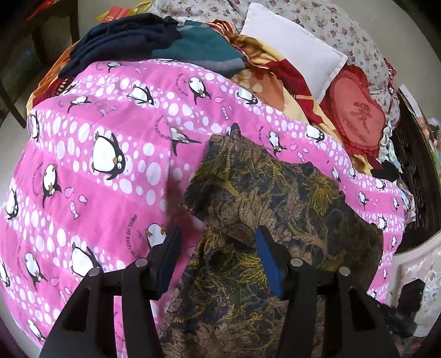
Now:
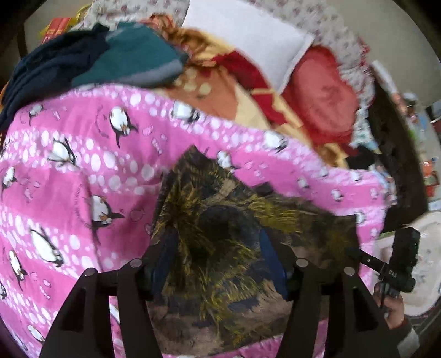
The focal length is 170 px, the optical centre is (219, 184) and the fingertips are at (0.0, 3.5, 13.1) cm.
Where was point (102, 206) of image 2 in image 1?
[179, 134]
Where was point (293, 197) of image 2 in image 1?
[329, 178]
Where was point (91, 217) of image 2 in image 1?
[171, 136]
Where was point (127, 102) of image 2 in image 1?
[203, 77]
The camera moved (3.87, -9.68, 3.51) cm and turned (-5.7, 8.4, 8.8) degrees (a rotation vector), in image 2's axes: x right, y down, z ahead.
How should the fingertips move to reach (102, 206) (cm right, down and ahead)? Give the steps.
In image 1: (179, 134)
Lens distortion: too large to triangulate
Estimated depth ≈ 15.3 cm
Right of the camera ≈ -12.8 cm
Down from the camera ≈ 2.4 cm
Offset = (right, down, depth) - fingertips = (-12.8, 2.4, 15.3) - (0.0, 3.5, 13.1) = (-12.8, -1.1, 2.2) cm
Between the fingers? no
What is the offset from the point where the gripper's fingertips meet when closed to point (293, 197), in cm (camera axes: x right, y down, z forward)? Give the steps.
In image 1: (329, 178)
Lens distortion: too large to triangulate
Estimated depth ≈ 27.7 cm
Right of the camera ≈ 13.1 cm
Down from the camera ≈ 2.3 cm
Offset = (right, down, depth) - fingertips = (13.1, 2.3, 27.7) - (0.0, 3.5, 13.1) = (13.1, -1.2, 14.6) cm
Between the fingers? no
